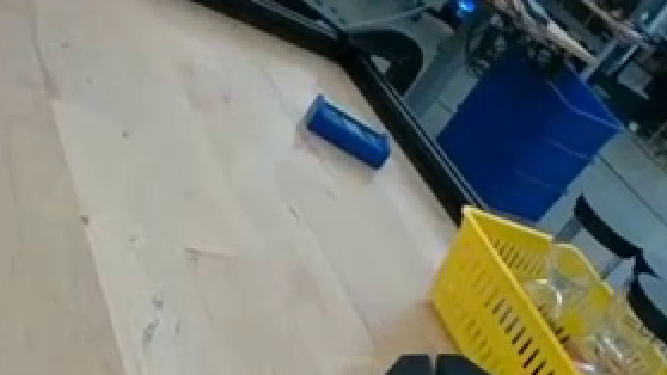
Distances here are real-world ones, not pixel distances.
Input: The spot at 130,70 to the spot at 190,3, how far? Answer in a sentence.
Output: The direct distance between the spot at 130,70 and the spot at 190,3 works out to 6.6 in.
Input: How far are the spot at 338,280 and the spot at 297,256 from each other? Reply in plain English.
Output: Straight-line distance, the spot at 338,280 to the spot at 297,256: 1.0 in.
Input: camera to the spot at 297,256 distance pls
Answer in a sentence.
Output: Measured from the camera, the spot at 297,256 is 16.0 in away.
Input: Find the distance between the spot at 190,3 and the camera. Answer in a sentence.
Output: In camera coordinates, the spot at 190,3 has a depth of 24.3 in.
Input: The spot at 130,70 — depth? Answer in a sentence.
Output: In camera coordinates, the spot at 130,70 has a depth of 18.4 in.
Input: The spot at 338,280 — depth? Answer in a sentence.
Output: The camera is separated from the spot at 338,280 by 16.2 in.
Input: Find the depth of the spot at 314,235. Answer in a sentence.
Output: As far as I can tell, the spot at 314,235 is 17.1 in from the camera.
